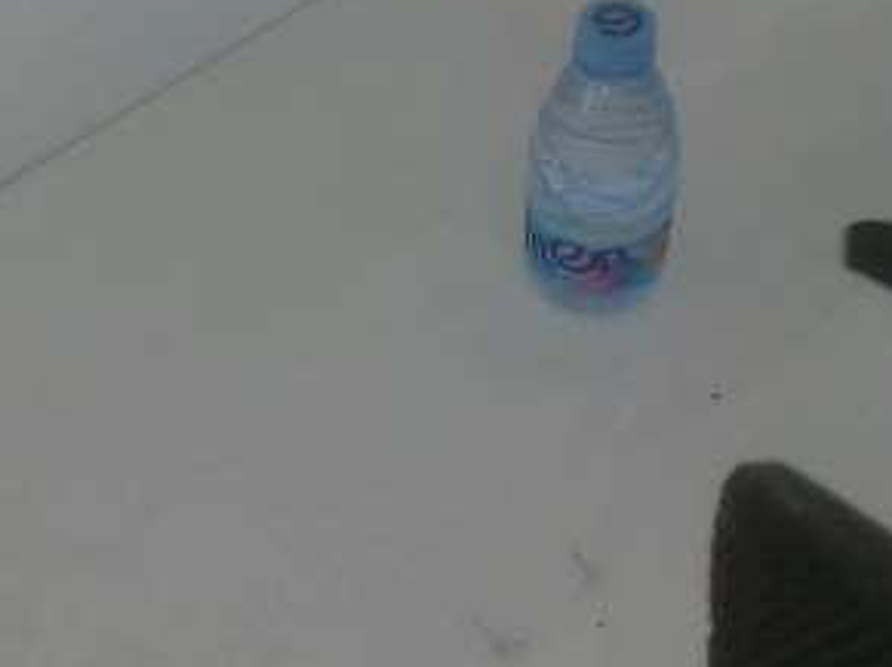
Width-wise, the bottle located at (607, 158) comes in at 6 centimetres.
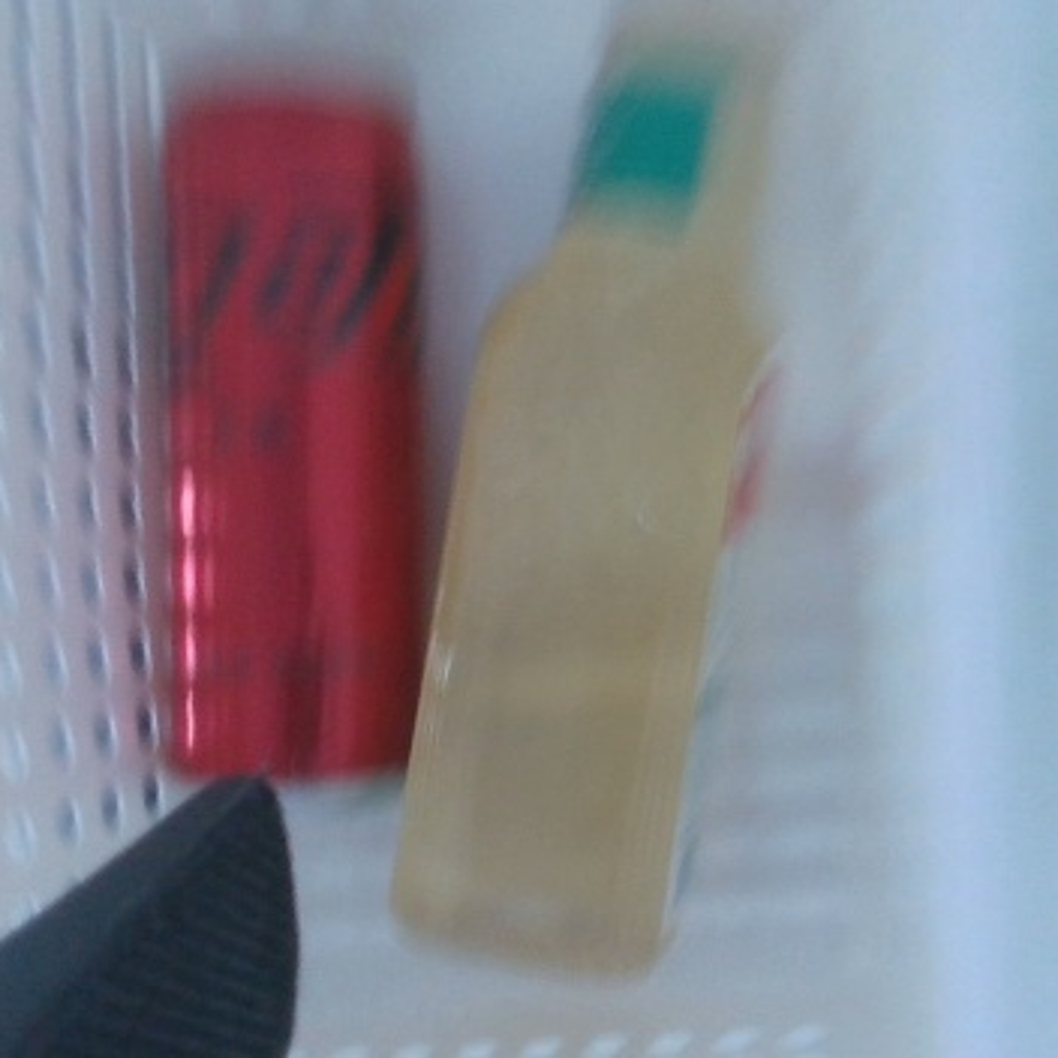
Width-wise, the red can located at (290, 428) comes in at 5 centimetres.
